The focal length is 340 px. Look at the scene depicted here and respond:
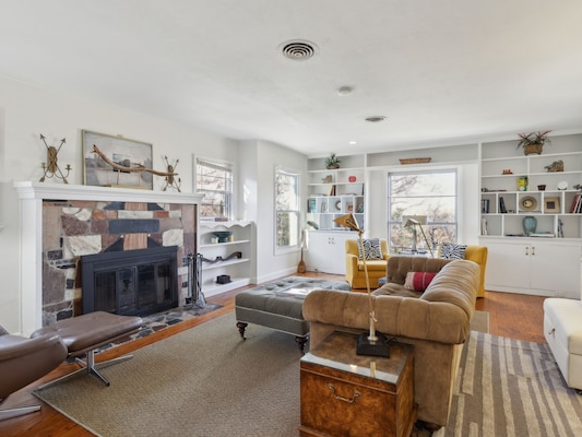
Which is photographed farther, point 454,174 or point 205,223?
point 454,174

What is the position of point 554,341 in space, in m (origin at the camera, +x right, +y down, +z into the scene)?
(2.13, 1.00, 2.70)

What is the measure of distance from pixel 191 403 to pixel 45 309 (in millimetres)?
1975

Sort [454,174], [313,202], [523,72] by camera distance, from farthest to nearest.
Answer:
[313,202] → [454,174] → [523,72]

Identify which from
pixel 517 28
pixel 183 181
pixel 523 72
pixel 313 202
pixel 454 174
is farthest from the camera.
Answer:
pixel 313 202

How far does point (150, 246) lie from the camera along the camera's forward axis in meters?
4.17

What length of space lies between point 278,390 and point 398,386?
116cm

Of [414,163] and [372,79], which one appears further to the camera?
[414,163]

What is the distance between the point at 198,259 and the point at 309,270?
2921 millimetres

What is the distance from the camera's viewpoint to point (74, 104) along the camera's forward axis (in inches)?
143

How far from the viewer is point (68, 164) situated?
360cm

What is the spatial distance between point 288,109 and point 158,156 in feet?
6.10

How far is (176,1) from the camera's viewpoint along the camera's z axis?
6.52ft

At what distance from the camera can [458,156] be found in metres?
5.89

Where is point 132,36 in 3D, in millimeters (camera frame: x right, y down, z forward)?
(-1114, -1281, 2374)

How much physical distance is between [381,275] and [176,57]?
4042mm

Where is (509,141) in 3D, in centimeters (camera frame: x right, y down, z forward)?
(361, -127, 550)

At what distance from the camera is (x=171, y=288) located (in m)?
4.41

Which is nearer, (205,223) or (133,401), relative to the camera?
(133,401)

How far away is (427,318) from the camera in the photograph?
1.75m

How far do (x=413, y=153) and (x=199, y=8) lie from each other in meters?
5.16

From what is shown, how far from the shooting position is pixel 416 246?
629 centimetres

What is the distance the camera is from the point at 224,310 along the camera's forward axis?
429 cm
